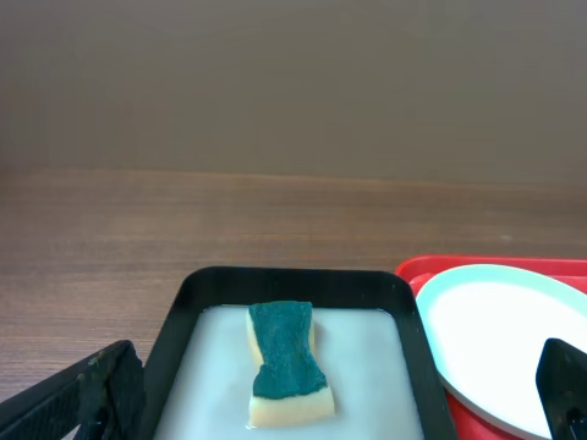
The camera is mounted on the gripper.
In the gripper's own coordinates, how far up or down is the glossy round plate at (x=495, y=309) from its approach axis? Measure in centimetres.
16.6 centimetres down
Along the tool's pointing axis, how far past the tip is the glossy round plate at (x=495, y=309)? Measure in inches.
8.9 inches
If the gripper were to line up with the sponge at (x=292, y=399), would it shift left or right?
left
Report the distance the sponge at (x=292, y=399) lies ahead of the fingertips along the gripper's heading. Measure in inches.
4.1 inches
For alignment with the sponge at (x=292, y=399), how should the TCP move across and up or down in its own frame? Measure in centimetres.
2.9 centimetres left and 13.8 centimetres down
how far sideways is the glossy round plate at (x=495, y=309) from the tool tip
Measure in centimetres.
14.6 centimetres right
